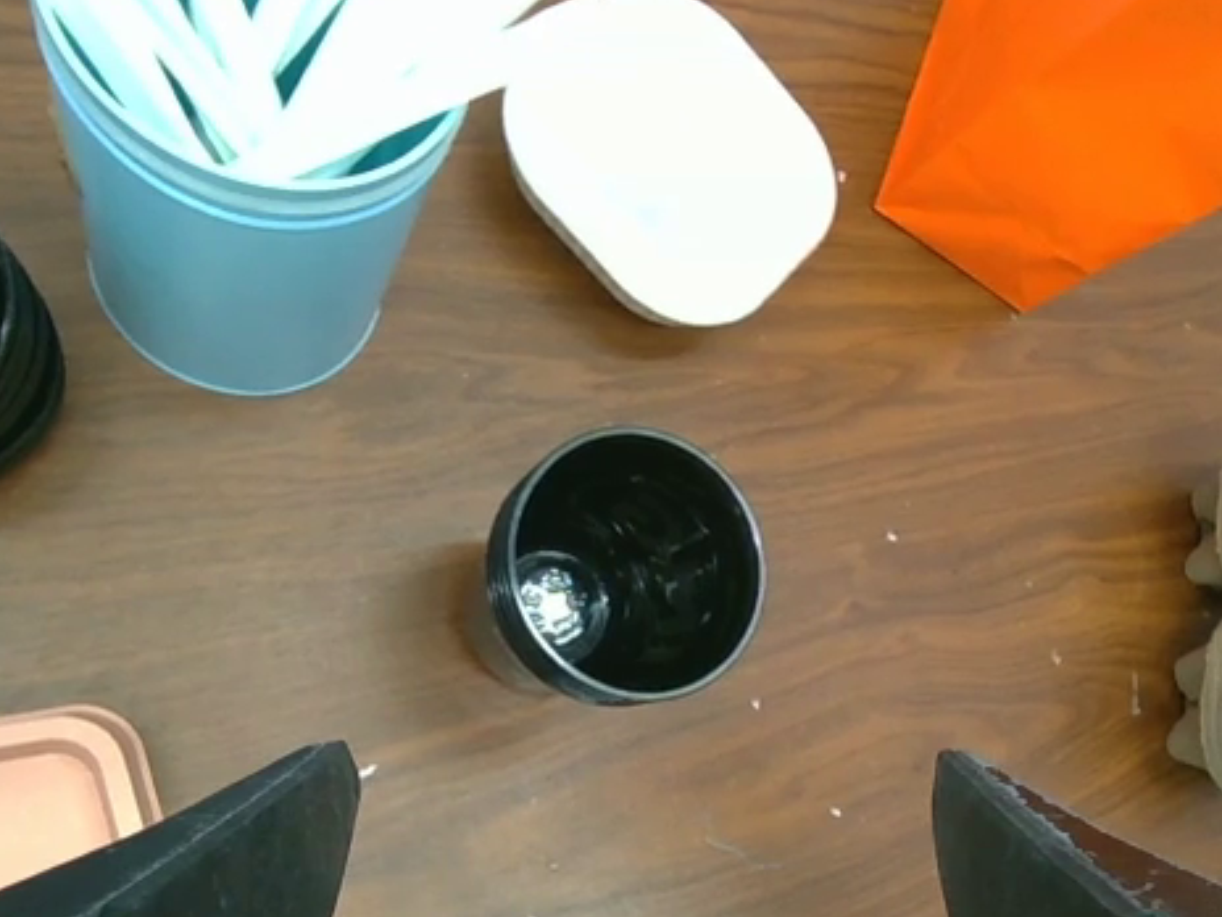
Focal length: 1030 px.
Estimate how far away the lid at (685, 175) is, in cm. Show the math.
Actual size ≈ 13.9 cm
Edge pixels: (572, 46), (779, 282)
Apparent size = √((779 − 572)² + (282 − 46)²) = 314 px
Distance from the camera = focal length × actual size ÷ apparent size = 1030 × 13.9 ÷ 314 = 45.6 cm
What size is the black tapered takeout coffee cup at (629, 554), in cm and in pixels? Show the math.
Actual size ≈ 9.3 cm
Edge pixels: (592, 703), (660, 432)
Apparent size = √((660 − 592)² + (703 − 432)²) = 279 px
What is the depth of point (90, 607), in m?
0.361
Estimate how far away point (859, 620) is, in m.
0.506
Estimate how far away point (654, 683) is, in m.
0.345
